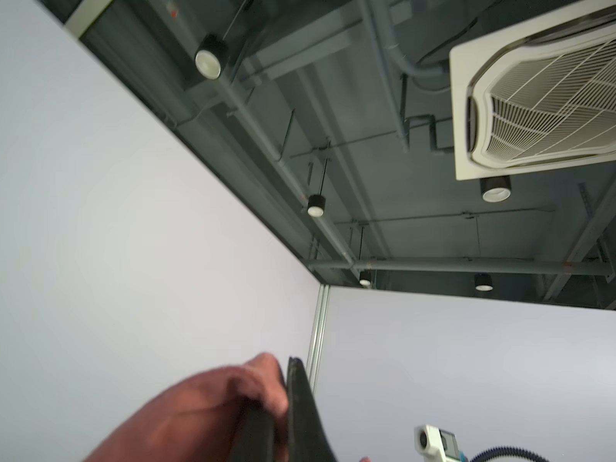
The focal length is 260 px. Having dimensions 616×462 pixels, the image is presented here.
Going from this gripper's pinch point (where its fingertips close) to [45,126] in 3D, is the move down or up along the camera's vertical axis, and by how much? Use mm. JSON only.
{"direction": "up", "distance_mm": 159}

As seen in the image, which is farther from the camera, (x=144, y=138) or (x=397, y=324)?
(x=397, y=324)

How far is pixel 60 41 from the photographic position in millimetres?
279

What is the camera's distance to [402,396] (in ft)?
2.501

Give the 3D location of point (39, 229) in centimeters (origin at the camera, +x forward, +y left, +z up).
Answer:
(26.0, 29.6, 0.2)

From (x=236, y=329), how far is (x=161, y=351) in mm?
180

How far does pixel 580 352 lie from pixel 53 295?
104.9cm

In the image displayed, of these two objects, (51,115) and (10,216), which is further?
(51,115)

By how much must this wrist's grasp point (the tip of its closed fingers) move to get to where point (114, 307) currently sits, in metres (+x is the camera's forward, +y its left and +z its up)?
(0.234, 0.254, -0.047)

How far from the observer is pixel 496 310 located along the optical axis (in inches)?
30.76

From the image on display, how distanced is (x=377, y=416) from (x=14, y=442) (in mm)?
771

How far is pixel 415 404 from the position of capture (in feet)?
2.445

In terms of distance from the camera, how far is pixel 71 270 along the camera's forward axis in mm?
286

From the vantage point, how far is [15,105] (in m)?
0.241

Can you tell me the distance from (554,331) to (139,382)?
941 millimetres

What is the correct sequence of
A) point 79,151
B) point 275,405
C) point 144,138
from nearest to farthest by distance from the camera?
point 275,405 → point 79,151 → point 144,138

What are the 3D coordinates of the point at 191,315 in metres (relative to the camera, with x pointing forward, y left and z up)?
(0.445, 0.207, -0.141)

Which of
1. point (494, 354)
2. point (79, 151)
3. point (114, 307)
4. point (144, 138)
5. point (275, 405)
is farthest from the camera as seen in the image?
point (494, 354)

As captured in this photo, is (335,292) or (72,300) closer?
(72,300)

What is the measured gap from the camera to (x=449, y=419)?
70.8 centimetres

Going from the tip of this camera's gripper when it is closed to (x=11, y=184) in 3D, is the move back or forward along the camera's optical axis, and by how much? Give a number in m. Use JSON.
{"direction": "forward", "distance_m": 0.144}

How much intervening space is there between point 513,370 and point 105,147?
0.981 meters

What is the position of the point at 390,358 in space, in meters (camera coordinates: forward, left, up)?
(0.816, -0.245, -0.363)

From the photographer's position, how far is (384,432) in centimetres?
73.8

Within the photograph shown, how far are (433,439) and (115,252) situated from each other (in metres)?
0.503

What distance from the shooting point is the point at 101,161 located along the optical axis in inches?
12.39

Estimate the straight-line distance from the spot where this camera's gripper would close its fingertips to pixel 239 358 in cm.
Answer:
53.4
